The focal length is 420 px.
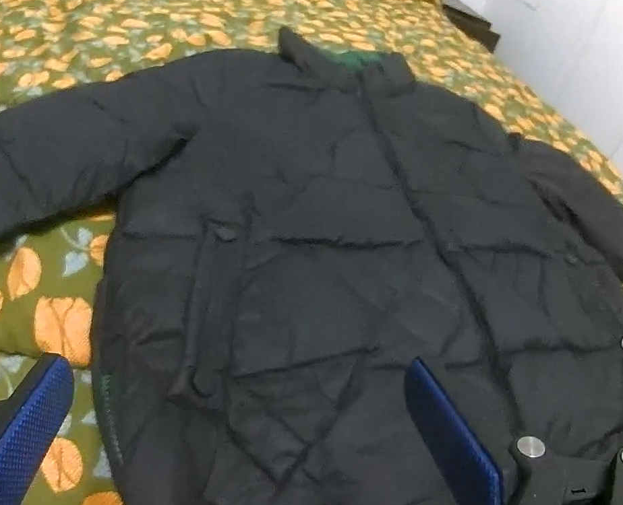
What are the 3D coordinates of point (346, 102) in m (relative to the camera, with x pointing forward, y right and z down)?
(0.479, 0.047, -0.180)

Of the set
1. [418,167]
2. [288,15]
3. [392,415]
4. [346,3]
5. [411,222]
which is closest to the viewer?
[392,415]

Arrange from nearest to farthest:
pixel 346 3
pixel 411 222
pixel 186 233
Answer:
pixel 186 233 < pixel 411 222 < pixel 346 3

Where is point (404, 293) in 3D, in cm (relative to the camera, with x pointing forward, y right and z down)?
(28.8, 6.6, 2.8)

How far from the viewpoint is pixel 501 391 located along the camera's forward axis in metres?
0.247

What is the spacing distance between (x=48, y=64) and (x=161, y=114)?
221 millimetres

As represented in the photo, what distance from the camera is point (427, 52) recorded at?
0.821 meters

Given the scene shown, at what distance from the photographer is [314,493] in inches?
7.09

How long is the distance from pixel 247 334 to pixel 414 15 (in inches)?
46.25

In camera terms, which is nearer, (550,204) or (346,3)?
(550,204)

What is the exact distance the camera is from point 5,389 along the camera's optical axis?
18.1 centimetres

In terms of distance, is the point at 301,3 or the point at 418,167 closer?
the point at 418,167

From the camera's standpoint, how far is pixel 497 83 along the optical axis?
813mm

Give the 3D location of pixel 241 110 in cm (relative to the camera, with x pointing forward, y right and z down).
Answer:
(39.9, -6.8, -14.5)

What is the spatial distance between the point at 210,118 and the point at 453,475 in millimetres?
368

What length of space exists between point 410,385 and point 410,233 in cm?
24.3

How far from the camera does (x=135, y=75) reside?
401 millimetres

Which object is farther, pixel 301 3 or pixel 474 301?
pixel 301 3

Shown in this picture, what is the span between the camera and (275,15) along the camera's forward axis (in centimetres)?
77.6

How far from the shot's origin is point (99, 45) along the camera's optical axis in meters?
0.466

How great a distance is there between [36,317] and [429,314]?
26.3 cm

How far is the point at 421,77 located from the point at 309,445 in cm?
67.8

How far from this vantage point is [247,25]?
67.6cm
